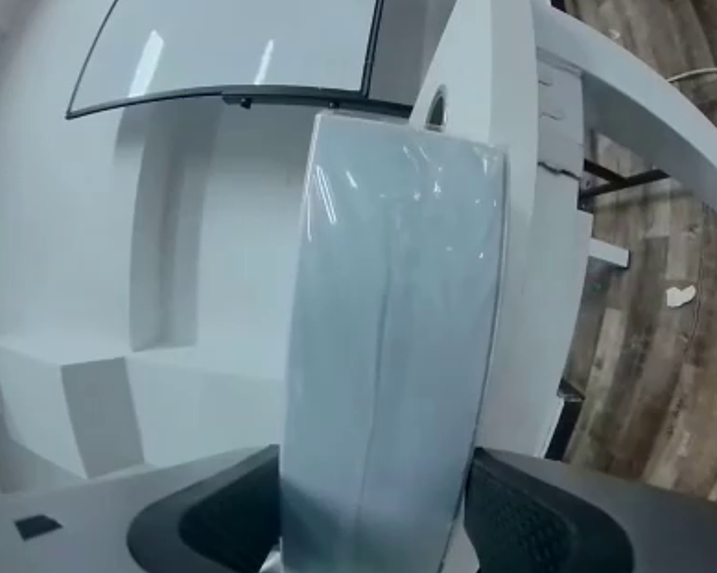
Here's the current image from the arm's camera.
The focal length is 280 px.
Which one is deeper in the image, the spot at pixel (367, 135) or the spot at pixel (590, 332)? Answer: the spot at pixel (590, 332)
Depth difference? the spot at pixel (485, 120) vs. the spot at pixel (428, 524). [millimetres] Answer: roughly 35 millimetres
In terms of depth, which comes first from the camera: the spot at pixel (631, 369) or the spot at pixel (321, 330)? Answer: the spot at pixel (321, 330)
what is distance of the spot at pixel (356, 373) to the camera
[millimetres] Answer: roughly 65 millimetres
